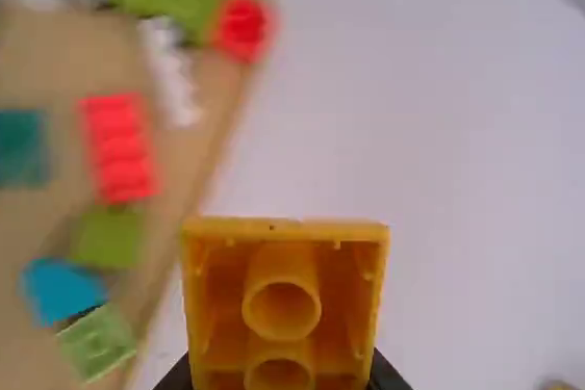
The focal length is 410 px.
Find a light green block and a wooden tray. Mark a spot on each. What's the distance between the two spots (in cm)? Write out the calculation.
Light green block: pixel (97, 342), depth ≈ 21.6 cm
Wooden tray: pixel (11, 382), depth ≈ 22.3 cm
Difference in the image plane ≈ 5.6 cm
Depth difference = 22.3 - 21.6 = 0.7 cm
Distance = √(difference in the image plane² + depth difference²) = √(5.6² + 0.7²) = 5.6 cm
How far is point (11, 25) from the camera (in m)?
0.229
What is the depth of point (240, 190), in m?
0.267
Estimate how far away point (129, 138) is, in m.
0.241
